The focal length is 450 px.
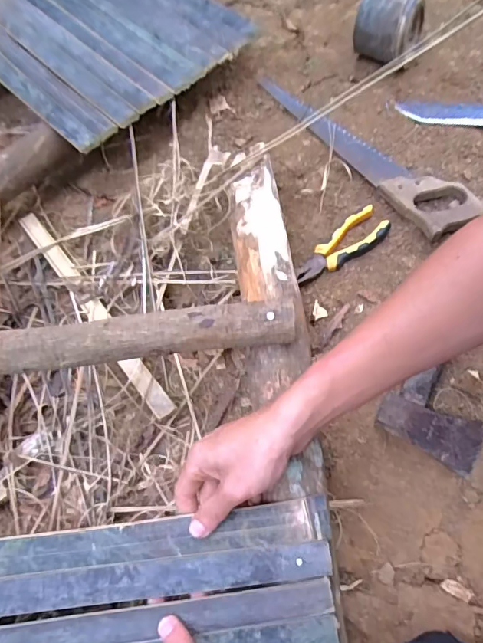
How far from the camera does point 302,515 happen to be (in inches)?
14.87

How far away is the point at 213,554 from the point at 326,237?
0.43 meters

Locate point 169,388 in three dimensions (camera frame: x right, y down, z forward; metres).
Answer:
(-0.086, 0.086, 0.572)

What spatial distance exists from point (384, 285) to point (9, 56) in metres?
0.67

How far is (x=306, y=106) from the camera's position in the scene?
725 mm

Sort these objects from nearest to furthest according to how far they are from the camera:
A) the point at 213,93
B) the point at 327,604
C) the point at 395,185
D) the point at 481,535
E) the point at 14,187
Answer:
the point at 327,604 < the point at 481,535 < the point at 395,185 < the point at 14,187 < the point at 213,93

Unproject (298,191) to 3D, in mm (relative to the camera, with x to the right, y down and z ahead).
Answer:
(88, -189, 662)

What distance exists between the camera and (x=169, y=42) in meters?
0.73

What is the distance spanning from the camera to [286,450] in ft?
1.15

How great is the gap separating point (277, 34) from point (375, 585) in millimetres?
866

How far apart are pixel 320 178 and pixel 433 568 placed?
52.7 cm

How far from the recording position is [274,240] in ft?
1.72

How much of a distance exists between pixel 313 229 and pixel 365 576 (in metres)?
0.45

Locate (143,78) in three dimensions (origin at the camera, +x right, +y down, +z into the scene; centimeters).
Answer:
(-13.9, -35.8, 70.2)

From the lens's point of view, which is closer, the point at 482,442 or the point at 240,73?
the point at 482,442

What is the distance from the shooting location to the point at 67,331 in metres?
0.45

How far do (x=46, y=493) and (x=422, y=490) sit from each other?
1.401 ft

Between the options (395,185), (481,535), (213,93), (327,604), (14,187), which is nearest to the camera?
(327,604)

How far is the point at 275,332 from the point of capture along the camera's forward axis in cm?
42.5

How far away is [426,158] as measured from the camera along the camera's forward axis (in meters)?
0.66

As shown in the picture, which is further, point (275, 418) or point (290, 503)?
point (290, 503)

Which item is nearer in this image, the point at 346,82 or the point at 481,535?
the point at 481,535

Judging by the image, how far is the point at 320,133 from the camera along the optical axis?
2.264ft
